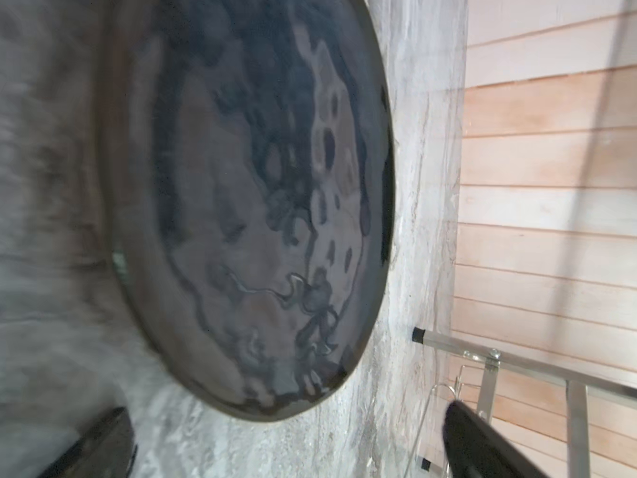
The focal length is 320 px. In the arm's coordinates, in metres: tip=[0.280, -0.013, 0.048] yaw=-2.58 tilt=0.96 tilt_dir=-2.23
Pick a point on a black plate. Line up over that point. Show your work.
Black plate: pixel (250, 181)
Where the gripper would land: (198, 376)
Offset right in the picture ≈ 0.014 m
Offset up in the picture ≈ 0.066 m
Picture right, in the arm's axes = (cos(yaw), sin(yaw)) = (cos(-2.58), sin(-2.58)) = (-0.846, -0.533)
Picture up, in the arm's axes = (-sin(yaw), cos(yaw)) = (0.533, -0.846)
Move = offset right × picture right + offset up × picture up = 0.014 × (-0.846, -0.533) + 0.066 × (0.533, -0.846) = (0.023, -0.063) m
New position = tip + move = (0.280, -0.013) + (0.023, -0.063) = (0.303, -0.076) m
Distance to move = √(0.023² + (-0.063)²) = 0.067 m
Lined up before the move (within 0.02 m)? 0.067 ≥ 0.02, so no
